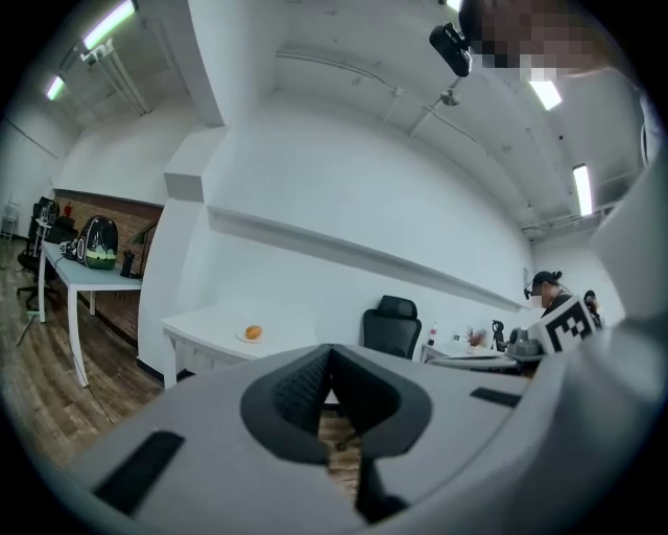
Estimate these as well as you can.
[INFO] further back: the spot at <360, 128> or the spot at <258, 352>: The spot at <360, 128>.
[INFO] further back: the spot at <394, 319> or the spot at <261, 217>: The spot at <394, 319>.
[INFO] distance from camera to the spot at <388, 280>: 135 centimetres.
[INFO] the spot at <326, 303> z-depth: 122 centimetres.
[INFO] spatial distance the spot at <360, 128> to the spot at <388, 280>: 156 centimetres.
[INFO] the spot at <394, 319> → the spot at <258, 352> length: 105 centimetres.
